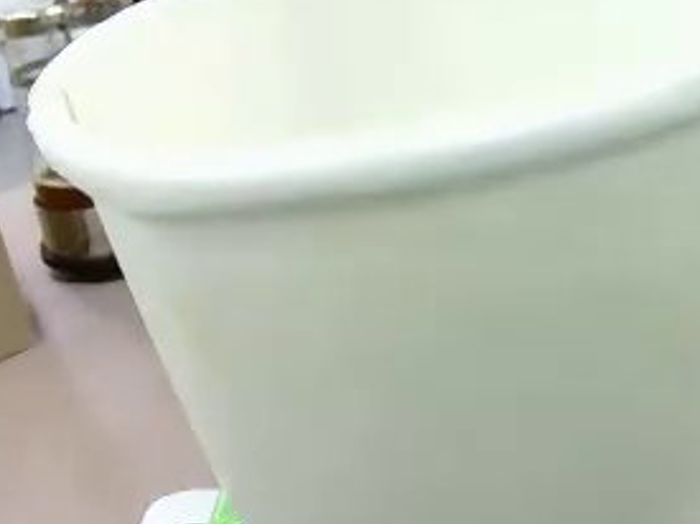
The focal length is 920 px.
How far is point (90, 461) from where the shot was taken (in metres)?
0.406

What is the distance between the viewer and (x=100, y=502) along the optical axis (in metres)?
0.374

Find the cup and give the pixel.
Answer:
(477, 301)

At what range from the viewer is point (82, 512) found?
37.1 cm

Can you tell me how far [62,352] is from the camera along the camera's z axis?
512mm
